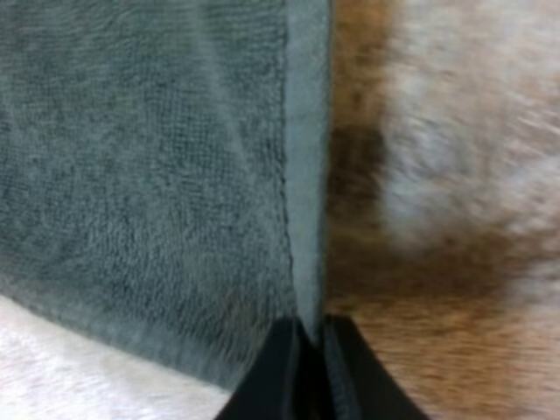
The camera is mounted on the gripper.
### Can you measure the point at (462, 295) to the point at (250, 215)? [m]
0.057

### How far is the point at (20, 31) from where the picture was taken? [m]
0.153

### How far back from the lens is the point at (123, 208)? [m]
0.154

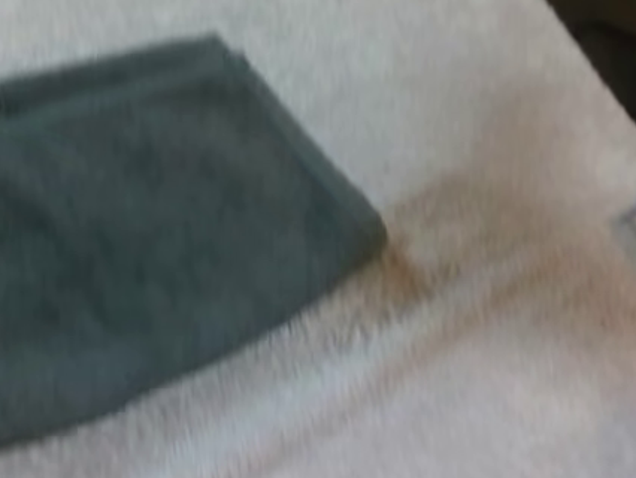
### Can you measure the point at (42, 220) to the point at (253, 398)? [m]
0.112

### How far is the point at (594, 341) from where the picture was taken? [m]
0.501

### How far back from the lens is the point at (42, 247)? [m]
0.348

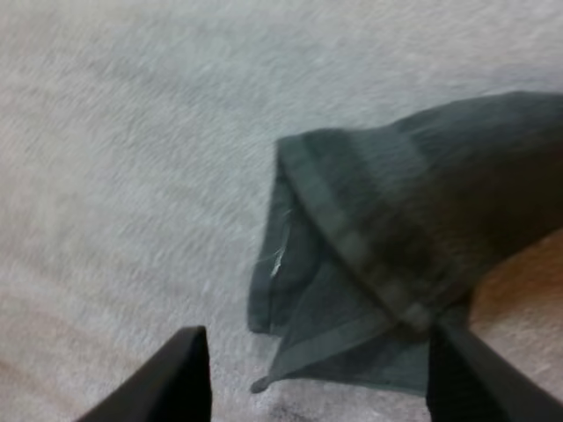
### Can you measure the point at (428, 51) to the point at (261, 379)? [m]
0.233

### How far is the point at (420, 59) from where the picture was taken? [m]
0.339

### How far back from the lens is the point at (386, 363)? [m]
0.325

